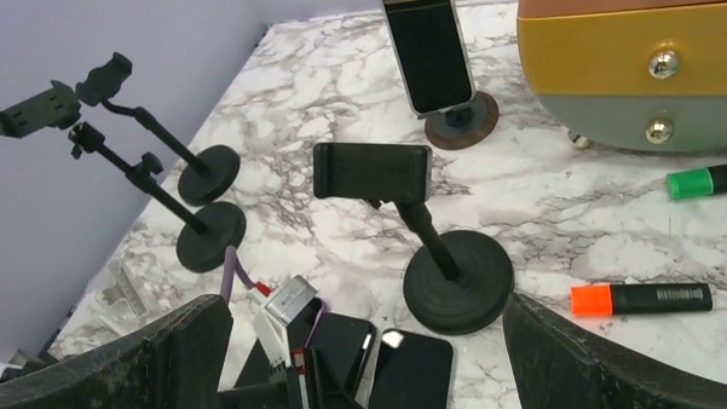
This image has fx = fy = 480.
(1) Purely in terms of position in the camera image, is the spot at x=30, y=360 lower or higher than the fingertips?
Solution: In the camera image, the spot at x=30, y=360 appears lower than the fingertips.
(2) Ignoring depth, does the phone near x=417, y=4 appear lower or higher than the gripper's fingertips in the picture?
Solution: In the picture, the phone near x=417, y=4 appears higher than the gripper's fingertips.
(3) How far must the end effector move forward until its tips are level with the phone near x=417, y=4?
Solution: About 42.7 centimetres.
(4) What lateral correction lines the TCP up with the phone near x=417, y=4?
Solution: 4.5 centimetres to the right, roughly.
